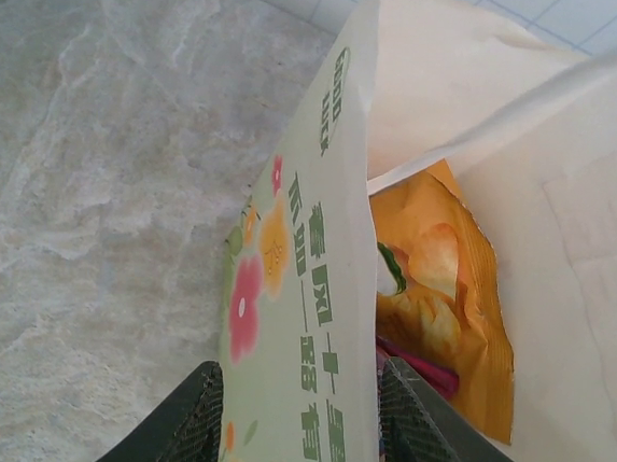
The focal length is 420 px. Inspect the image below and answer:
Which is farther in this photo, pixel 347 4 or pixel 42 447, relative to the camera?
pixel 347 4

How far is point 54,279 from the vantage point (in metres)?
0.303

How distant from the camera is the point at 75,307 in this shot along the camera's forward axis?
302mm

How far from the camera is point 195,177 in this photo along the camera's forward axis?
373 mm

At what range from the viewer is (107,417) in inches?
11.33

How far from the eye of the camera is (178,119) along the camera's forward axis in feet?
1.264

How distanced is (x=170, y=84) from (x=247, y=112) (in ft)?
0.248

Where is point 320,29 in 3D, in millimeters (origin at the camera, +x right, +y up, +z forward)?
(14, 236, 496)

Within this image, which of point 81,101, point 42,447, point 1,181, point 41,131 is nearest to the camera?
point 42,447

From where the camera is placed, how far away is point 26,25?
0.358 metres

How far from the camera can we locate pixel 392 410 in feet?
0.277

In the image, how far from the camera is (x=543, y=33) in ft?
1.588

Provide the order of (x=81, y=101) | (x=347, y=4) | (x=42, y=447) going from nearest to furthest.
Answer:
(x=42, y=447), (x=81, y=101), (x=347, y=4)

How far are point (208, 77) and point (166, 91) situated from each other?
4.6 cm

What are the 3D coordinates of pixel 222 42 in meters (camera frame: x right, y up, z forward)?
(-0.089, 0.195, 0.434)

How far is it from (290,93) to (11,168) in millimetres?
265

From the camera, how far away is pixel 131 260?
12.95 inches

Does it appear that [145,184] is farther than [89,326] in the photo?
Yes

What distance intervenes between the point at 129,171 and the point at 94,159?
29mm

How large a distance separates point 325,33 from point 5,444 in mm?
487

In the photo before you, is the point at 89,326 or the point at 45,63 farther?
the point at 45,63

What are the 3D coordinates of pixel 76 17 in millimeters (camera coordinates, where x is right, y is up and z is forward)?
(-212, 195, 379)

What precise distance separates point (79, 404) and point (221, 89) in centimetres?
29.9
